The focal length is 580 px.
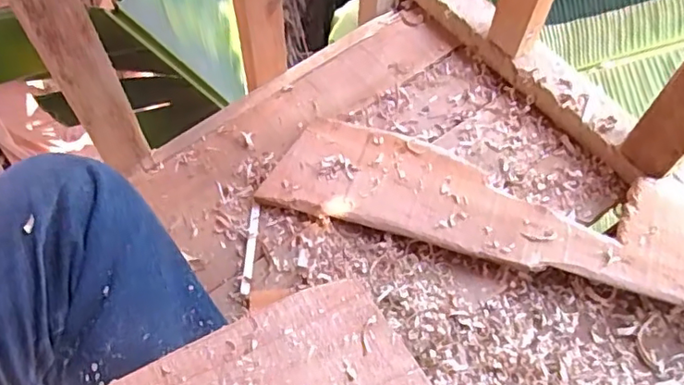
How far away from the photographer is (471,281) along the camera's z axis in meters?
0.595

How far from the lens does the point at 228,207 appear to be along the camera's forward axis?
25.51 inches

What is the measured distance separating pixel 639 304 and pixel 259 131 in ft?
1.453

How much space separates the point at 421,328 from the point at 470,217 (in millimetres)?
122

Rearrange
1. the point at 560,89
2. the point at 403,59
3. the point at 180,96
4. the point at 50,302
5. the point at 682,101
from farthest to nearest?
the point at 180,96 > the point at 403,59 > the point at 560,89 > the point at 682,101 > the point at 50,302

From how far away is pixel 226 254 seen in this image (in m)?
0.615

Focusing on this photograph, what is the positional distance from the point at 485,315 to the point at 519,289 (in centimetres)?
4.7

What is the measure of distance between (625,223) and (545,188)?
0.294 ft

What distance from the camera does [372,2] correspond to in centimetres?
78.2

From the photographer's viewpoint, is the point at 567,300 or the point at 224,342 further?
the point at 567,300

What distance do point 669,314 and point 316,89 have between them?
0.450m

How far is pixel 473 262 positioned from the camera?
0.606 meters

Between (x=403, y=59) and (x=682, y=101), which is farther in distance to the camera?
(x=403, y=59)

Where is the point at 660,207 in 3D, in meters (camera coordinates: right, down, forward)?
(0.307, 0.015, 0.586)

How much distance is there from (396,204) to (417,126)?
0.130m

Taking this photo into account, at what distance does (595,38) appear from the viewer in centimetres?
144.9

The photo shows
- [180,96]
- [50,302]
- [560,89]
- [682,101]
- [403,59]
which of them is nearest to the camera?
[50,302]

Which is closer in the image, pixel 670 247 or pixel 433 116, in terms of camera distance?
pixel 670 247

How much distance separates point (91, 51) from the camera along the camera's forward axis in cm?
52.8

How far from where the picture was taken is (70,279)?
35.3 cm

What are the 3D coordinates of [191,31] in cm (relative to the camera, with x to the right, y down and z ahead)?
(-31.7, -33.8, 121.1)

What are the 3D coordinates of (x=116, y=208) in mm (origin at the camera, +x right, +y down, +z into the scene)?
(-153, 11, 383)

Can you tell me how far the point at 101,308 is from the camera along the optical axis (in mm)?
363
